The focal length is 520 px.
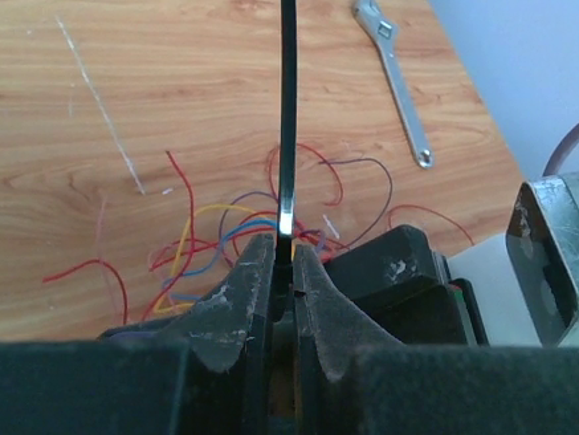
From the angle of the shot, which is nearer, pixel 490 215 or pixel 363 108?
pixel 363 108

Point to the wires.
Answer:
(199, 239)

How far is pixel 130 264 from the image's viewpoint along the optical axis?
0.361 meters

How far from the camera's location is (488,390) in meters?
0.034

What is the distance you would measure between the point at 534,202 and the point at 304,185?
1.121 ft

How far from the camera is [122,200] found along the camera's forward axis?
376 mm

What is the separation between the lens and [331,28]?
60.8 cm

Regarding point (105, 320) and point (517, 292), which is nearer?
point (517, 292)

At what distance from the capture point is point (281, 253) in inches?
5.16

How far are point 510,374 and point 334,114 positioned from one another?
1.729 ft

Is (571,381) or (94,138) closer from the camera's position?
(571,381)

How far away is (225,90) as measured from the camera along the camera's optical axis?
0.476m

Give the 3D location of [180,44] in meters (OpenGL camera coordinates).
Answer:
(-0.101, 0.160, -0.469)

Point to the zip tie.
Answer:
(282, 37)

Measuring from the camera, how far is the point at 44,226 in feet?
1.113

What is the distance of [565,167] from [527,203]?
2.214 ft

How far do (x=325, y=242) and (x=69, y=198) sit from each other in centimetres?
21.8

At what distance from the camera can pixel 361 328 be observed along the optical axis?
0.285 ft

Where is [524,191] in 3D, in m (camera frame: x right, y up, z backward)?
(0.068, 0.008, -0.151)
